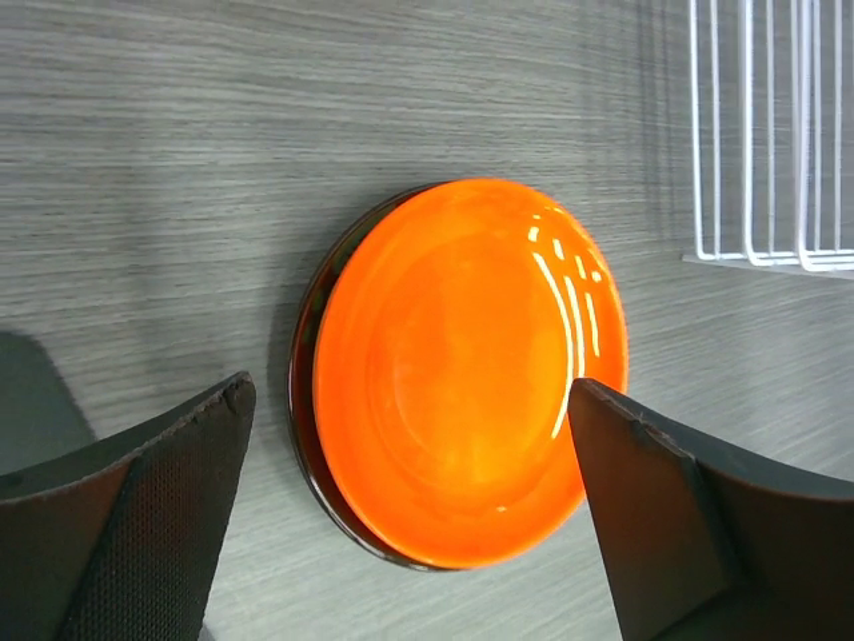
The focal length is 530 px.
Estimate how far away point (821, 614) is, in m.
0.063
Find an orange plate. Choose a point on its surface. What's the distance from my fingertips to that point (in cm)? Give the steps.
Where the fingertips would meet: pixel (416, 387), depth ~ 14.9 cm
Orange plate: pixel (475, 301), depth ~ 21.9 cm
Ahead = object depth - fingertip depth = 21.9 - 14.9 = 7.0 cm
Right of the fingertips ~ 2.3 cm
Down from the fingertips ~ -2.7 cm
Straight-line distance = sqrt(ahead**2 + right**2 + down**2) = sqrt(7.0**2 + 2.3**2 + (-2.7)**2) = 7.8 cm
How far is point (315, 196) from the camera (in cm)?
20.1
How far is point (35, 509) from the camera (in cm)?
6.4
